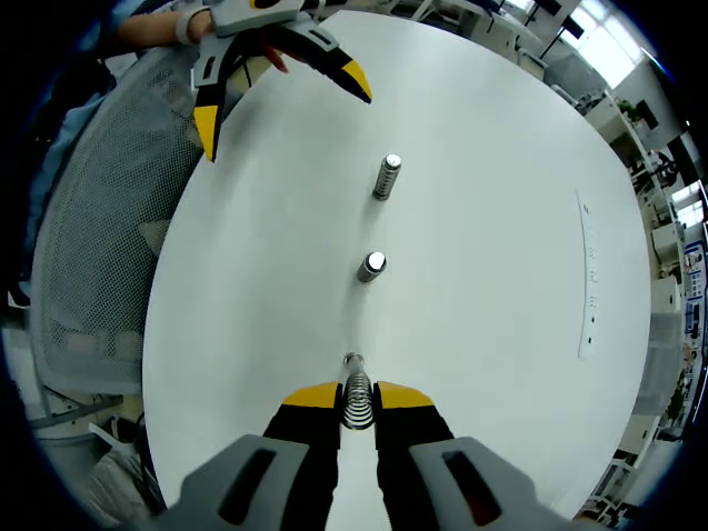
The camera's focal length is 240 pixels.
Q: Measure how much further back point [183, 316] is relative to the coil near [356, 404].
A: About 9.7 centimetres
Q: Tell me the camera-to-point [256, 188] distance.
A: About 22.1 centimetres
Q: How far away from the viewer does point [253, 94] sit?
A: About 25.0 centimetres
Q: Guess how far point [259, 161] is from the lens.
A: About 22.8 centimetres
